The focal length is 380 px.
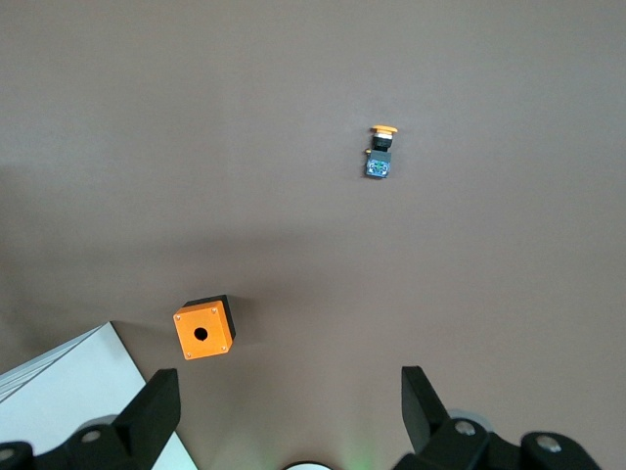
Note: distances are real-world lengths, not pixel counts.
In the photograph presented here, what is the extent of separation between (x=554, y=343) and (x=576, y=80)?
0.437 metres

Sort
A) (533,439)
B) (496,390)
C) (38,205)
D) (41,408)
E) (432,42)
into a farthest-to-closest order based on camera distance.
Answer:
(496,390), (38,205), (432,42), (41,408), (533,439)

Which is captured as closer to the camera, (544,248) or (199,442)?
(544,248)

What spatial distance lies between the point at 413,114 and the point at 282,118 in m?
0.206

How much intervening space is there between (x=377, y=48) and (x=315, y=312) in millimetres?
436

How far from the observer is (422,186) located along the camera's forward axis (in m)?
0.613

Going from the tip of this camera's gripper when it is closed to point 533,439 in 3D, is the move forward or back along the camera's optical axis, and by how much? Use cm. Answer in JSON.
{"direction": "back", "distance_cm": 6.6}

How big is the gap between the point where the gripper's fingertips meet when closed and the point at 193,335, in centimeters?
47.7

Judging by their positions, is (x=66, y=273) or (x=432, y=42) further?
(x=66, y=273)

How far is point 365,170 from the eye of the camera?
609 mm

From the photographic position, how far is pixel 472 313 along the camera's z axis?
0.651 metres

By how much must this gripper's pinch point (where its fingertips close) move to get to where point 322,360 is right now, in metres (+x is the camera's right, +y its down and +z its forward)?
(0.023, 0.160, 0.504)

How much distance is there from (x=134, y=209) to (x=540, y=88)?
67.7 centimetres

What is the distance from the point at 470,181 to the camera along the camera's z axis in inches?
24.07

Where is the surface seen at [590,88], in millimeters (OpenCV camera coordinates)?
(429, -231, 585)

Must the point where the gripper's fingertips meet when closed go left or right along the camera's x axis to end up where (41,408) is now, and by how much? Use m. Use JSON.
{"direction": "left", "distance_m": 0.321}

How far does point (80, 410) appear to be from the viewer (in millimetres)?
509

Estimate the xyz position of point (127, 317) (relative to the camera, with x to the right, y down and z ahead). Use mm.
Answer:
(-326, 141, 654)

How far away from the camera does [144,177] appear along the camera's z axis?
61.4cm

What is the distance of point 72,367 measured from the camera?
1.735 ft

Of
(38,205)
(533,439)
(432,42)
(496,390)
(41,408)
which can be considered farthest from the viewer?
(496,390)

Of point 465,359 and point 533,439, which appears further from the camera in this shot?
point 465,359

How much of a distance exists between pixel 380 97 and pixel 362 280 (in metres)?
0.297

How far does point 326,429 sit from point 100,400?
0.382m

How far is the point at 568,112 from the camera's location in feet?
1.939

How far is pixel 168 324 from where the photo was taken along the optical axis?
656 millimetres

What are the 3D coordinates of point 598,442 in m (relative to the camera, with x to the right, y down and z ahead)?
(0.522, 0.379, 0.694)
